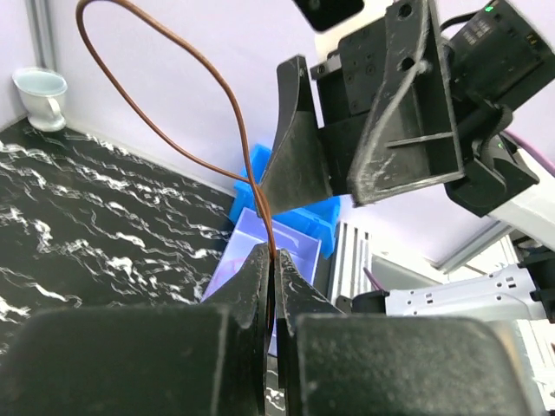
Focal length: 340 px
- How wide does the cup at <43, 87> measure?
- 8.7 centimeters.
